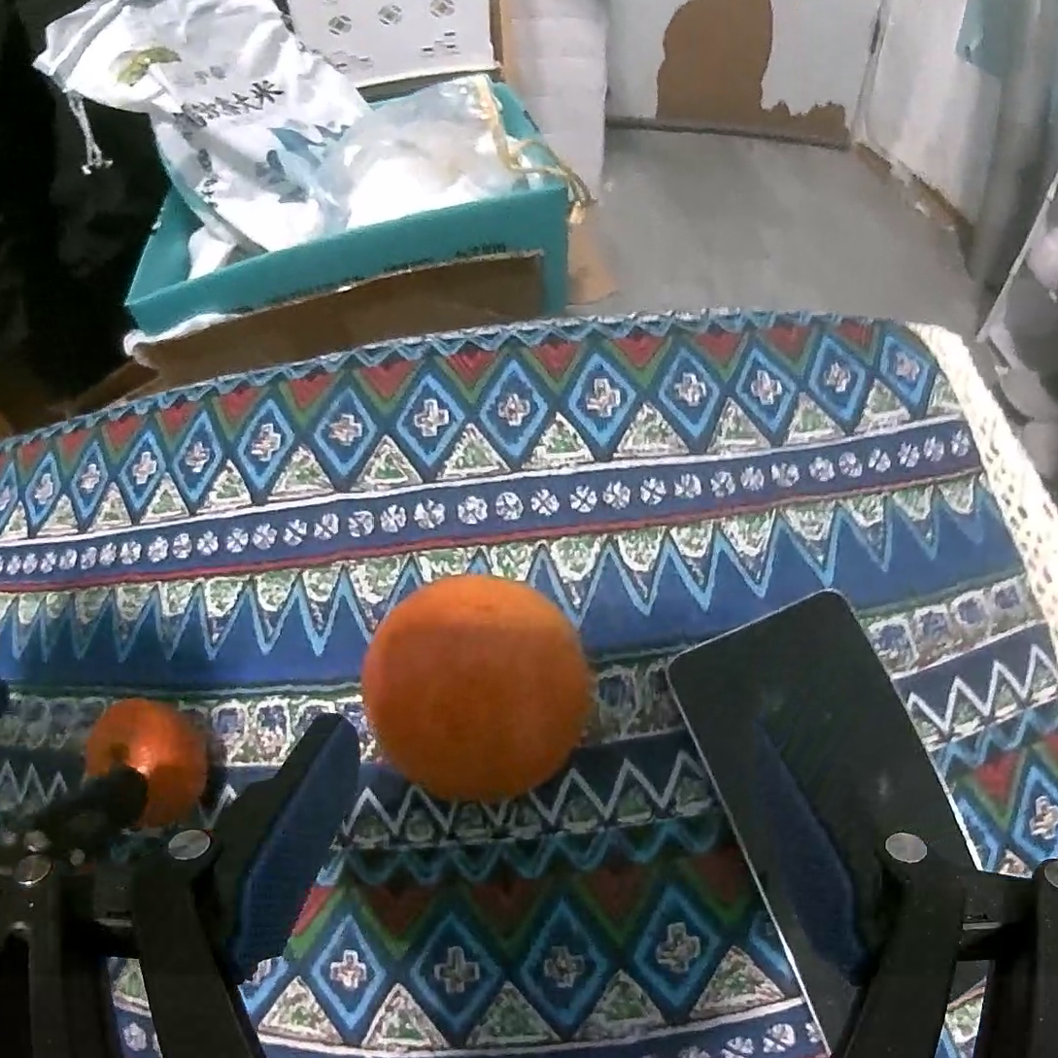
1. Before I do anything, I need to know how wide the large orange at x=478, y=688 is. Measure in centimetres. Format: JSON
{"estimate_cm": 6.4}
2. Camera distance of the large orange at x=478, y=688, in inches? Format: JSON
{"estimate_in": 6.0}
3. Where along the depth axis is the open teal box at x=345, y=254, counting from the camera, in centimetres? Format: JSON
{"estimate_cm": 36.9}
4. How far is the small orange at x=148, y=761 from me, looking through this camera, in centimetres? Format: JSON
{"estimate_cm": 15.3}
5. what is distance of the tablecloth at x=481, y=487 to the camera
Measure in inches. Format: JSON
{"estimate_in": 9.2}
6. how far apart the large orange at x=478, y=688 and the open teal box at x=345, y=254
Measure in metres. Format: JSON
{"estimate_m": 0.360}
